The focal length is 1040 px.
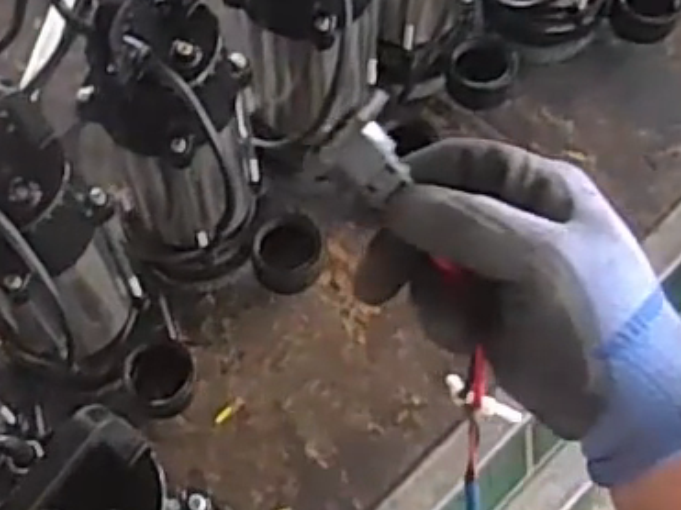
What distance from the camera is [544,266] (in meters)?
0.370

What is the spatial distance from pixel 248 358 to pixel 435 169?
1.448 ft

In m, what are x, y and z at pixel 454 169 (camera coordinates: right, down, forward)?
(0.044, -0.033, 0.409)

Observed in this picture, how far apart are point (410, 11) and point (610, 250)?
0.515 m

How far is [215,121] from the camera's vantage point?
660mm

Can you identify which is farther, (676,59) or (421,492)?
(676,59)

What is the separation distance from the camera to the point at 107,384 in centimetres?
77.1

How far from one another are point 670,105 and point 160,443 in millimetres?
527

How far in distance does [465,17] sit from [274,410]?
1.237ft

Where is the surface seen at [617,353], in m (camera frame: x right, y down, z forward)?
(0.099, 0.035, 0.378)

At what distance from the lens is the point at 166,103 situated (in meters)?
0.650

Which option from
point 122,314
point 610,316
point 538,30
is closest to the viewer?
point 610,316

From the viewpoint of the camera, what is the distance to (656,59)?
953mm

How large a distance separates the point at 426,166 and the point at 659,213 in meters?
0.529

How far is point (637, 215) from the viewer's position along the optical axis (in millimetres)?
888

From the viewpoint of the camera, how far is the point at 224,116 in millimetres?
667

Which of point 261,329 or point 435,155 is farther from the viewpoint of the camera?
point 261,329

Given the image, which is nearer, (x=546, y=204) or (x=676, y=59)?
(x=546, y=204)

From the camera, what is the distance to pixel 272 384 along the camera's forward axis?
81.5 centimetres

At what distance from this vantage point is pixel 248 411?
2.640ft

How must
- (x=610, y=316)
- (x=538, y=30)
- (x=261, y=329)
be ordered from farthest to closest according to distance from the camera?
(x=538, y=30)
(x=261, y=329)
(x=610, y=316)

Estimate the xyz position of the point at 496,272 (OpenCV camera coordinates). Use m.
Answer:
(0.056, 0.006, 0.379)

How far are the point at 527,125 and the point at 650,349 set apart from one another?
563 millimetres
